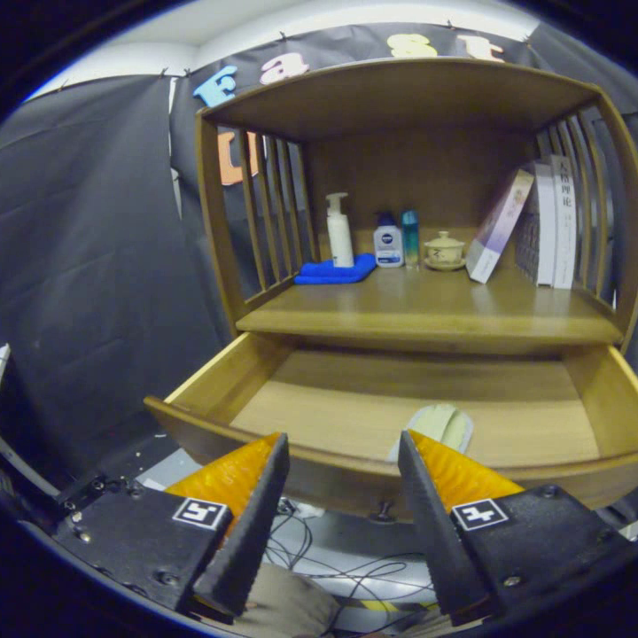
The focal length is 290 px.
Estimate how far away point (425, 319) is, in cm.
35.5
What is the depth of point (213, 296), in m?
1.177
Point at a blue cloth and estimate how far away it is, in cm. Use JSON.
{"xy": [316, 273], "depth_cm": 56.1}
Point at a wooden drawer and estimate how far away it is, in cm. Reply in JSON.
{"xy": [560, 408], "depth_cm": 28.7}
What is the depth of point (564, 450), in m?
0.226
